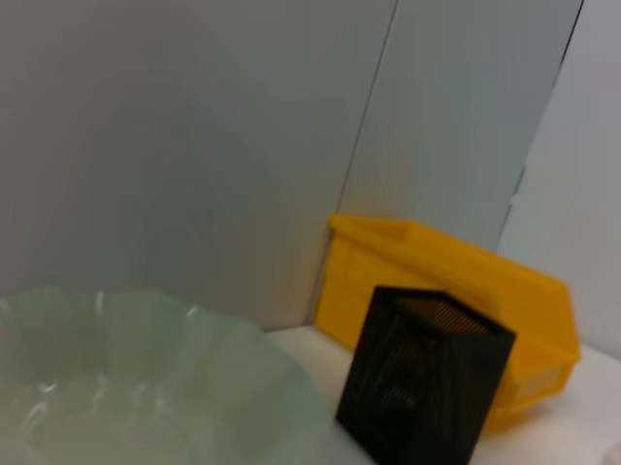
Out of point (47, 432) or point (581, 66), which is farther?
point (581, 66)

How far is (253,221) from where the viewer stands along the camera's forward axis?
1.630 ft

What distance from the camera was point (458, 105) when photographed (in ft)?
2.20

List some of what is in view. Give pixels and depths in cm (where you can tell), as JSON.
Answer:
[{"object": "trash can", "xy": [456, 271]}, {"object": "pen holder", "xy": [427, 383], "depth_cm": 36.8}]

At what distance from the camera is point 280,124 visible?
1.579 ft

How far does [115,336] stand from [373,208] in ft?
1.00

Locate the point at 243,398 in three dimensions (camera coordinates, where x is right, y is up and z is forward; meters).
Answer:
(-0.040, -0.107, 0.389)

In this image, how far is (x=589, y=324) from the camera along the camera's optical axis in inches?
32.31

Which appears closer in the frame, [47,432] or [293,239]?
[47,432]

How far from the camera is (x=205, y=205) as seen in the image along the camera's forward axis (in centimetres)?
45.4

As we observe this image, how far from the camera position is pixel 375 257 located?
0.54 m

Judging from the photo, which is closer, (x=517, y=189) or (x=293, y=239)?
(x=293, y=239)

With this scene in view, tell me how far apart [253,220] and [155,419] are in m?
0.18

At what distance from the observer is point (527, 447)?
477mm

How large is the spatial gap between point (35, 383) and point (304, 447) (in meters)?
0.18

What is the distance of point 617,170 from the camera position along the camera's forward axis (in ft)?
2.60

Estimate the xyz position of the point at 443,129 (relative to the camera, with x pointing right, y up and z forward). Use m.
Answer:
(0.157, 0.119, 0.666)

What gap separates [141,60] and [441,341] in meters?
0.26
